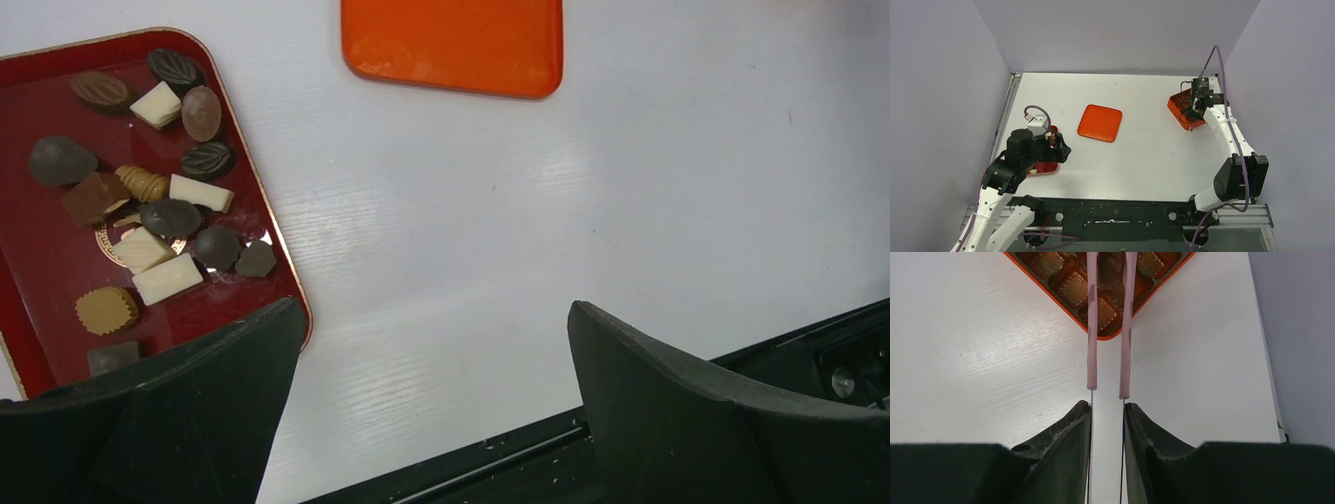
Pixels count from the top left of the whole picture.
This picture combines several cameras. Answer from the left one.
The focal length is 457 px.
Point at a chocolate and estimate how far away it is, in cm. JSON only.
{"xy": [168, 279], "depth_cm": 28.9}
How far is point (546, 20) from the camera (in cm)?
39.8
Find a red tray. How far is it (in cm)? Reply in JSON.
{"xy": [42, 273], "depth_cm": 28.3}
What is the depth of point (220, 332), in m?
0.109
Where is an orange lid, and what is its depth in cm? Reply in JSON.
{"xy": [451, 42], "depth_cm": 37.2}
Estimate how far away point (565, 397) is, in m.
0.380
